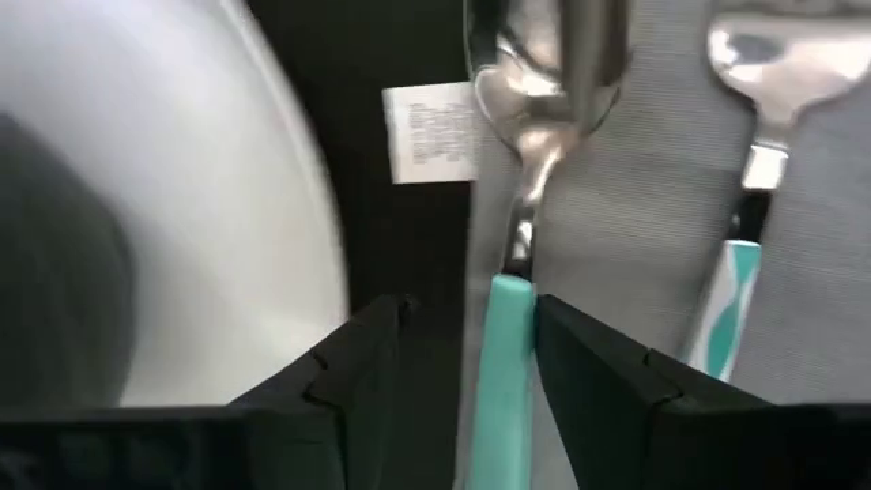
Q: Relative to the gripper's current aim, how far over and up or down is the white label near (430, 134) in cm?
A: 1.1 to the left, 4.3 up
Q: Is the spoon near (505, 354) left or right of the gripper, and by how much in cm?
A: 0.7 to the right
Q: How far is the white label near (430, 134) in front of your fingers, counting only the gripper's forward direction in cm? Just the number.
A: 1.9
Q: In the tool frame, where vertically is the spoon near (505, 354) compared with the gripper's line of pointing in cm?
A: 0.7 down
